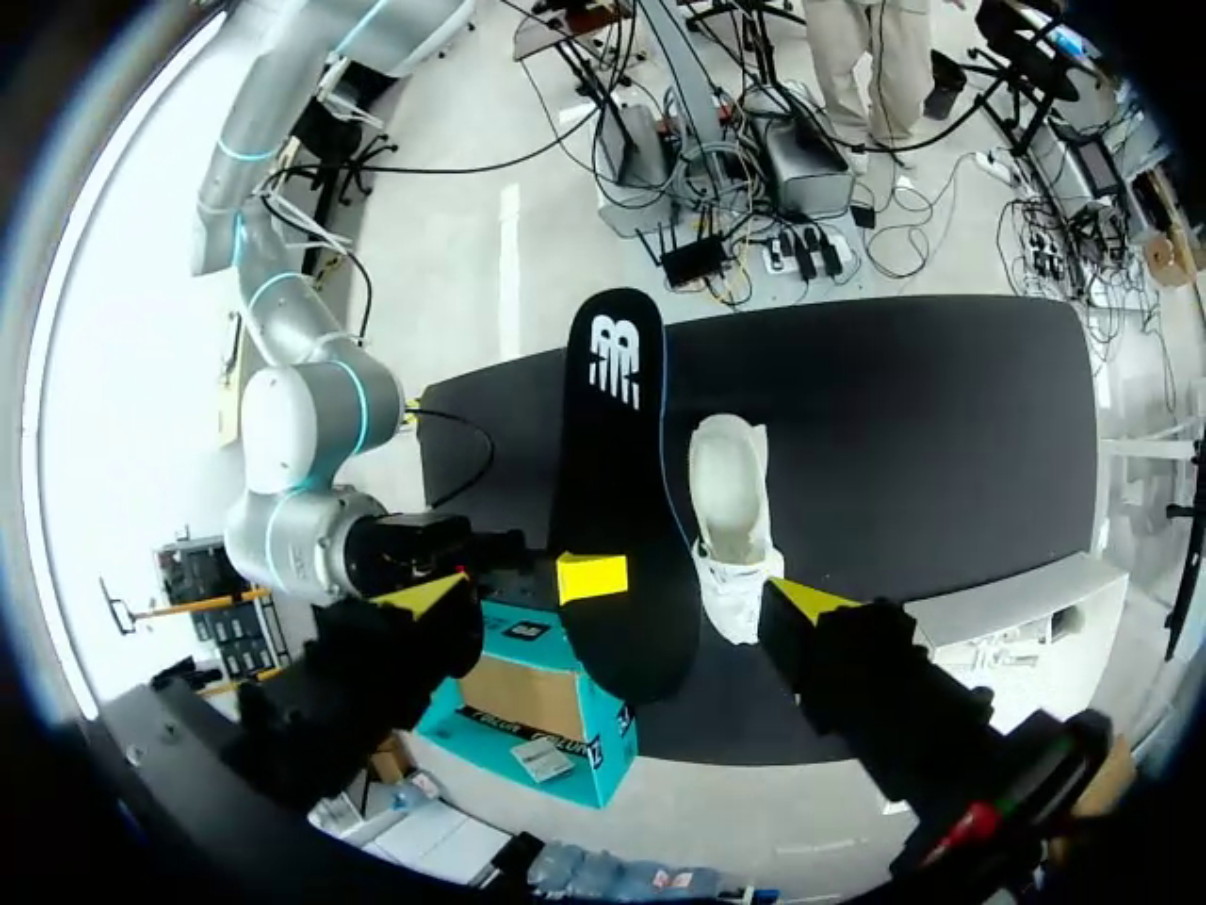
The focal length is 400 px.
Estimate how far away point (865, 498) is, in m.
0.42
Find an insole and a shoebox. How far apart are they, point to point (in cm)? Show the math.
Insole: at (634, 640), depth ~ 21.5 cm
Shoebox: at (524, 717), depth ~ 61.6 cm
Difference in the image plane ~ 45.9 cm
Depth difference = 61.6 - 21.5 = 40.1 cm
Straight-line distance = sqrt(difference in the image plane**2 + depth difference**2) = sqrt(45.9**2 + 40.1**2) = 60.9 cm
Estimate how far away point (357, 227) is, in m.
2.13
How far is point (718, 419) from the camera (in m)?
0.41
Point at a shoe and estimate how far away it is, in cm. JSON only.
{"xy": [735, 555], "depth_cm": 37.4}
